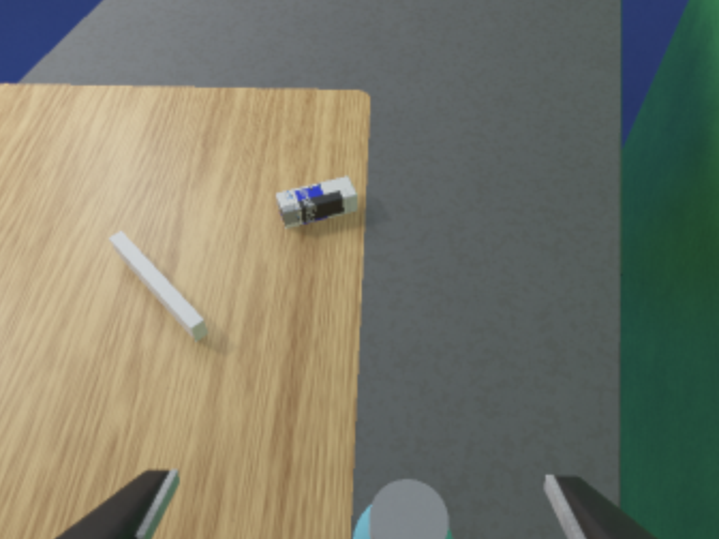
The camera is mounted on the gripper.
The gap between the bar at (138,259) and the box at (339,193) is 4 in.
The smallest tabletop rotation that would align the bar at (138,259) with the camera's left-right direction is 47 degrees.
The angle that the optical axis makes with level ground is 51 degrees.
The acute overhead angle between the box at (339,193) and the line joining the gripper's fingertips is 20 degrees.
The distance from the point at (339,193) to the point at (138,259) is 6 in.
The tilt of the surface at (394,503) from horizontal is 0 degrees.
